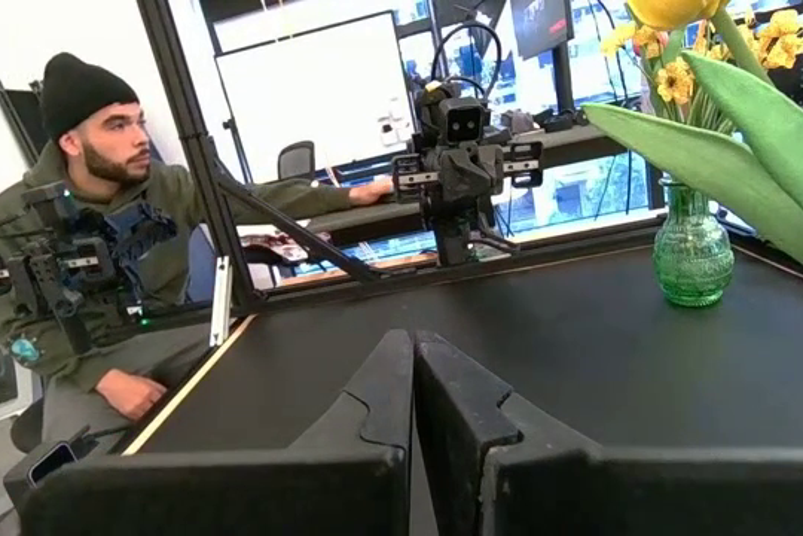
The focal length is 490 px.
(1) From the tips of the fingers, how far forward along the approach axis is the green stem near 730,34 in centimeters?
Solution: 6.6 cm forward.
(2) Please give the horizontal and the vertical move that line up the jaws with the green stem near 730,34. (Unit: centimeters)
Solution: Approximately 9.7 cm right and 7.1 cm up.
(3) The long leaf near 797,149: how far in front of the fingers, along the direction the hand points in centimeters?
Solution: The long leaf near 797,149: 2.1 cm.
(4) What translation, sideways and vertical only, points the jaws at the long leaf near 797,149 in centimeters?
Solution: Correction is 8.9 cm right and 4.2 cm up.
